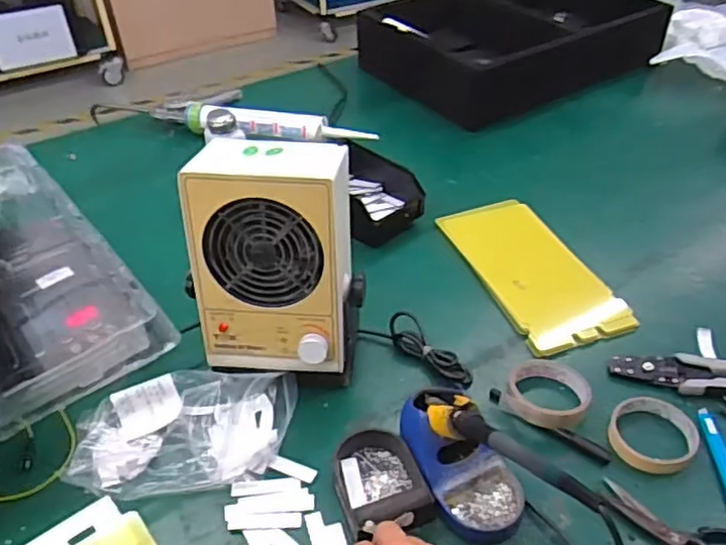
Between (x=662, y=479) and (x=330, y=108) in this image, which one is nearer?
(x=662, y=479)

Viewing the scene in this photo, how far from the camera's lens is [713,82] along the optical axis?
1156mm

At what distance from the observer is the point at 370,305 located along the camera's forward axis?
804 millimetres

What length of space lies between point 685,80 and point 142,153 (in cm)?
97.8

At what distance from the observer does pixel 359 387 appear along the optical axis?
27.63 inches

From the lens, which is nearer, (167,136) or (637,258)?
(637,258)

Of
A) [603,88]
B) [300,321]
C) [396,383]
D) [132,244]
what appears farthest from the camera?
[603,88]

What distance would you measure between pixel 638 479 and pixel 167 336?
0.47 metres

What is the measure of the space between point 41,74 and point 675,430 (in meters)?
2.65

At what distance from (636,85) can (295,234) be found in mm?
904

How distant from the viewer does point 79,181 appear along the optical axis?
3.255 feet

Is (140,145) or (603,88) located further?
(603,88)

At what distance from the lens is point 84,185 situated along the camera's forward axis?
3.227ft

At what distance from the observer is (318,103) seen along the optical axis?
3.894 feet

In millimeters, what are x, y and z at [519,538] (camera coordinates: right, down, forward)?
(139, 235, 557)

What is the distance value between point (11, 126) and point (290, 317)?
7.980 ft

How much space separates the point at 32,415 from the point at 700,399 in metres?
0.65

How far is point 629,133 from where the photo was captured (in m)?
1.15

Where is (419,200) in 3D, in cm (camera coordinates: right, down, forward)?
(7.9, -9.9, 89.0)

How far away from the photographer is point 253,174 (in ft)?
1.89

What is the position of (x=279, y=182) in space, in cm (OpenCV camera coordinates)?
(-7.3, -7.9, 57.6)

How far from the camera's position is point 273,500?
23.69 inches

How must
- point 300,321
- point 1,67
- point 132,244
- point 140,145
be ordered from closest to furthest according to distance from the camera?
1. point 300,321
2. point 132,244
3. point 140,145
4. point 1,67
